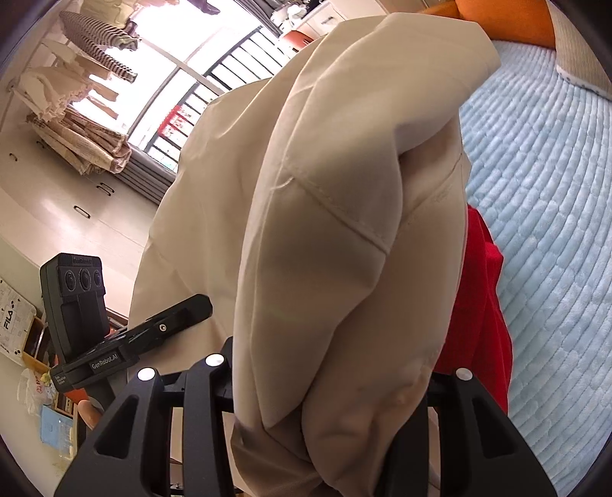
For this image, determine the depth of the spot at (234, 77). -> About 1.67 m.
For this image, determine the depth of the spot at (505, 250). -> About 0.20 m.
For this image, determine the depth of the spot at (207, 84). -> About 1.58 m.
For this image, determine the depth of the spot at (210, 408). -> About 0.06 m.
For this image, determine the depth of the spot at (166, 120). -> About 1.65 m.
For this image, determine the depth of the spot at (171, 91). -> About 1.50 m.
